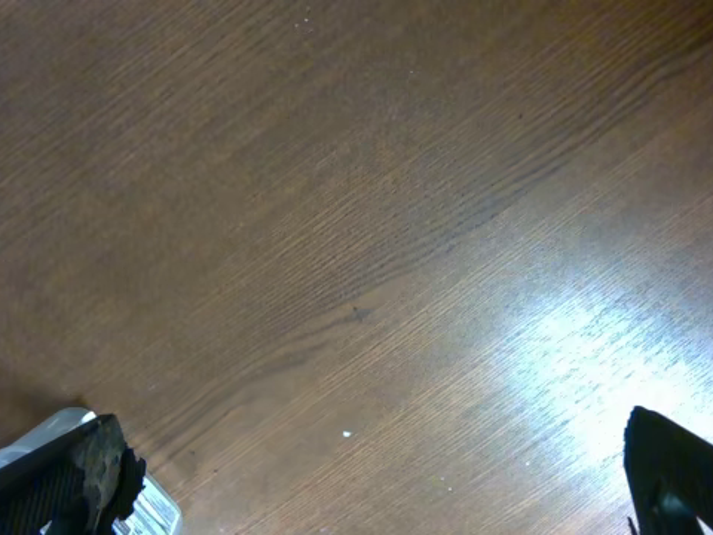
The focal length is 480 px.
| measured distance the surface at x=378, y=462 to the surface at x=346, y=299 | 0.118 m |
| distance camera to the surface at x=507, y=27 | 0.307 m |
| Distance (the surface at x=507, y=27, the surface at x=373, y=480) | 0.316 m |
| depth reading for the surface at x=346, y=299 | 0.320 m |
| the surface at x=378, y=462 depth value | 0.336 m |
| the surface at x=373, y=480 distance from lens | 0.337 m |
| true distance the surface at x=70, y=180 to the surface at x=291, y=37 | 0.163 m |
